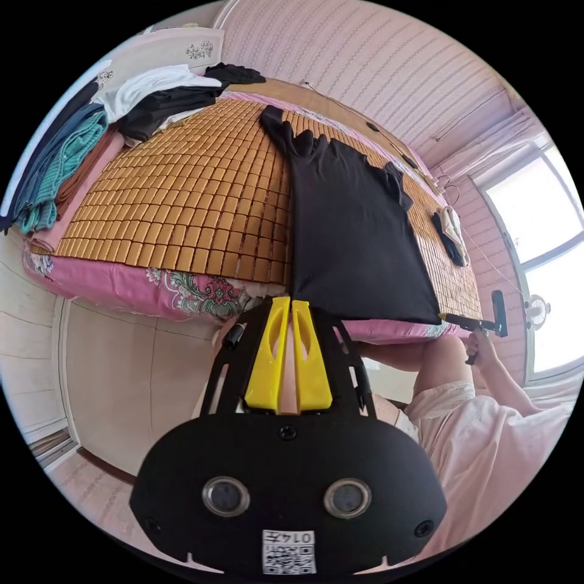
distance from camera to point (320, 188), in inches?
16 inches
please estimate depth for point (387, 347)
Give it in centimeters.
61 centimeters
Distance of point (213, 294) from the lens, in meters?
0.28 meters
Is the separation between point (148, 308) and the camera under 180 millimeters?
no
